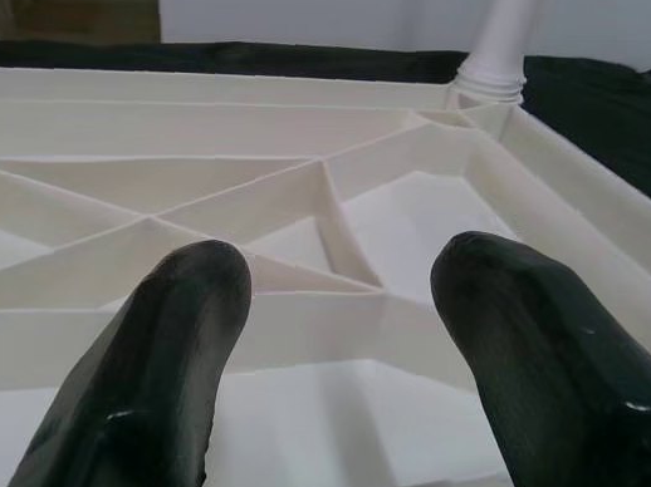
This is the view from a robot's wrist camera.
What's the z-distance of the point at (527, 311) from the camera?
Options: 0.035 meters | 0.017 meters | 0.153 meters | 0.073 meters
0.073 meters
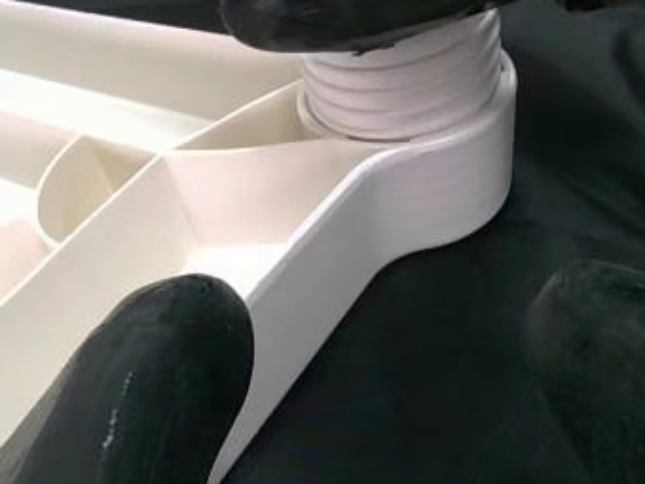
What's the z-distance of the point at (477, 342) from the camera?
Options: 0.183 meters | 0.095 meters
0.183 meters
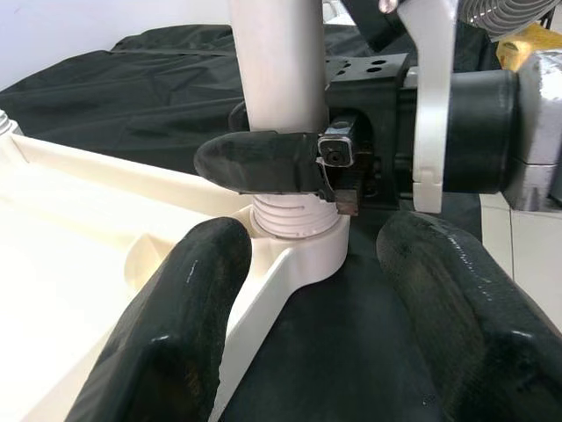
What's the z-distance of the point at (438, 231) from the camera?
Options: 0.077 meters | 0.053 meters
0.077 meters
